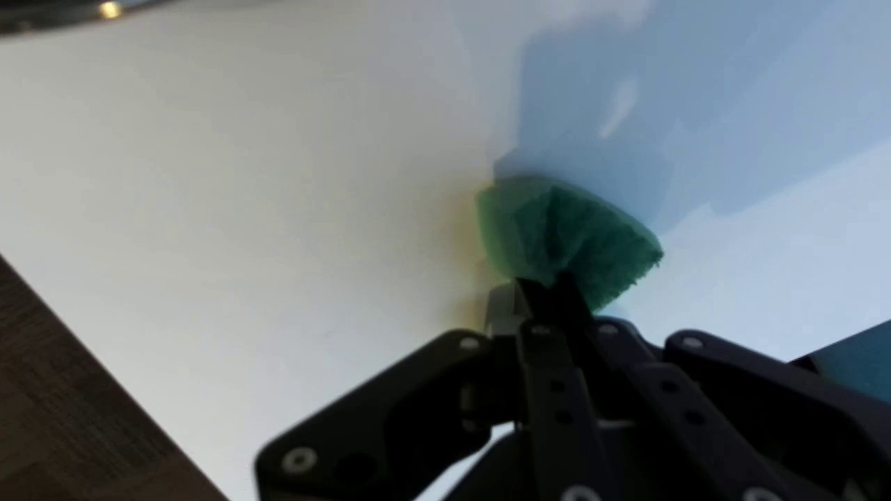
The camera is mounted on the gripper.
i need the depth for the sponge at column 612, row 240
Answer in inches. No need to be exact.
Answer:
6 in
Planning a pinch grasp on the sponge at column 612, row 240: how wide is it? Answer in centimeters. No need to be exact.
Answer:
3 cm
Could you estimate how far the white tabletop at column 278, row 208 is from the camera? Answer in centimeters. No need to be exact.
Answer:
16 cm
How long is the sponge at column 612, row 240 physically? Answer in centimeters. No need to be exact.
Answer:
6 cm
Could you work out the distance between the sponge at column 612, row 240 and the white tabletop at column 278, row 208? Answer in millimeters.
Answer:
106 mm
